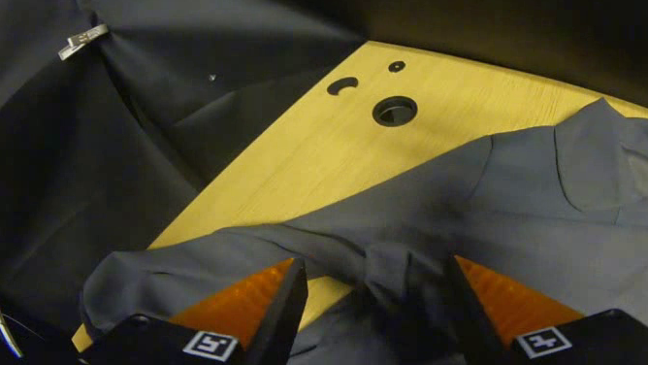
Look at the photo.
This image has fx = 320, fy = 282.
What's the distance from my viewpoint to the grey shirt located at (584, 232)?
18.0 centimeters

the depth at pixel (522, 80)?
30.3 centimeters

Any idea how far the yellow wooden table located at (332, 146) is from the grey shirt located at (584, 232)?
29.1 centimeters

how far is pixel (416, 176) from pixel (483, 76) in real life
19.4 centimeters

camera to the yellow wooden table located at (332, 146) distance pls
37.4 centimeters

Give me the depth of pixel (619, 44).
15.9 centimeters

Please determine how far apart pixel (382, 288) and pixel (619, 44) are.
32.8 centimeters

